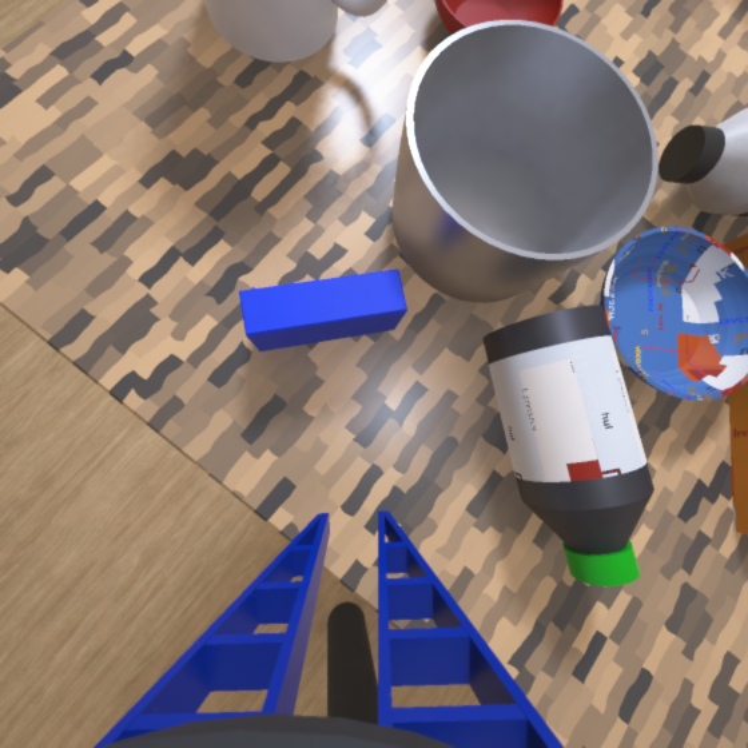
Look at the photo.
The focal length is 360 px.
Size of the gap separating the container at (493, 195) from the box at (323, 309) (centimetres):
1.9cm
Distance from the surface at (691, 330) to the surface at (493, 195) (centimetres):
15.2cm
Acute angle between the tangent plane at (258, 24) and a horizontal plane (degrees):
88°
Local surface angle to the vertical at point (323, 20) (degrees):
2°
